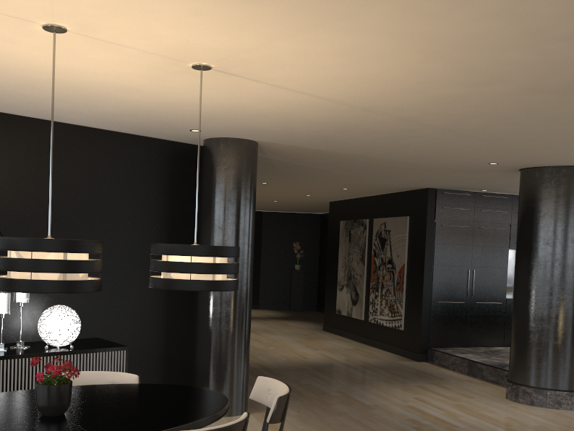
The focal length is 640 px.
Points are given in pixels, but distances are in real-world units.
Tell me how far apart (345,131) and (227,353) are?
239 cm

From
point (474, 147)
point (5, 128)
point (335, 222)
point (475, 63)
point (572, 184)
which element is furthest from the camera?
point (335, 222)

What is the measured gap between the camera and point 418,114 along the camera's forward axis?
196 inches

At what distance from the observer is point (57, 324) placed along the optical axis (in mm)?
5107

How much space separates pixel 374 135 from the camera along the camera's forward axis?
5905 millimetres

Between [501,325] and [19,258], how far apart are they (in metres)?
9.09

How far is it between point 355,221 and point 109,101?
26.2 feet

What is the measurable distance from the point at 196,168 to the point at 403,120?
8.00ft

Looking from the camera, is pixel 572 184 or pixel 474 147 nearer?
pixel 474 147

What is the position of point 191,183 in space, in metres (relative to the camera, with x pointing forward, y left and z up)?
(6.70, 1.00, 0.33)

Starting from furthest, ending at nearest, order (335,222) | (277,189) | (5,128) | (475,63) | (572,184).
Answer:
(335,222) > (277,189) > (572,184) > (5,128) > (475,63)

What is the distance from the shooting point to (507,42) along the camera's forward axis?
3.30 metres

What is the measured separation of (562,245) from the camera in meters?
7.28

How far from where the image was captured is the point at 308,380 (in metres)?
8.14

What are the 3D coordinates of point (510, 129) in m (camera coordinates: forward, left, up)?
(5.44, -1.84, 0.70)

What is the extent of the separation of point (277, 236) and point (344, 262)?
17.5 feet

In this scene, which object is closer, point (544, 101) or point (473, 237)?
point (544, 101)

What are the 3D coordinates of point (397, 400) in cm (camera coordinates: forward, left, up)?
(723, -128, -212)

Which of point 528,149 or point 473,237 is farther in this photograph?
point 473,237

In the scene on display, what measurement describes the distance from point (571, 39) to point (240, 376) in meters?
4.27

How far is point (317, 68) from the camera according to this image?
384 centimetres

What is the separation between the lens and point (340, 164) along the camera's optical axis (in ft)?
25.9

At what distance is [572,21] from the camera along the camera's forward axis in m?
3.00
